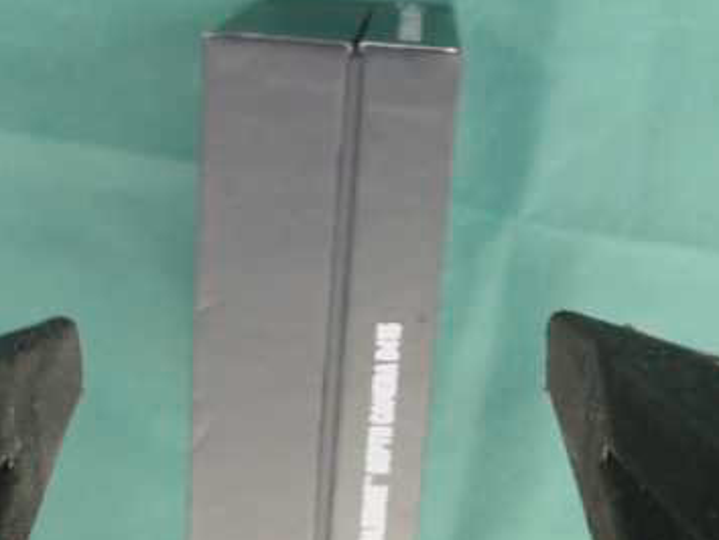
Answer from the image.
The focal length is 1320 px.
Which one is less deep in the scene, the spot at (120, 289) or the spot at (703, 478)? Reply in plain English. The closer one is the spot at (703, 478).
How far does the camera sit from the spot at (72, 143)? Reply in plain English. That's 0.377 metres.
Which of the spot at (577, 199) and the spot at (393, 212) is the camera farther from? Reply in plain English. The spot at (577, 199) is the more distant one.
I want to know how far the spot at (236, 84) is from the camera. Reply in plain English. Somewhere near 0.279 metres.
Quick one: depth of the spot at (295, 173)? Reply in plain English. About 0.284 metres.
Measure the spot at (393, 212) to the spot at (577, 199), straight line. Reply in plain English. ~0.102 metres
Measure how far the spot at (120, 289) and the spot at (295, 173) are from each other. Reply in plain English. My estimate is 0.123 metres.
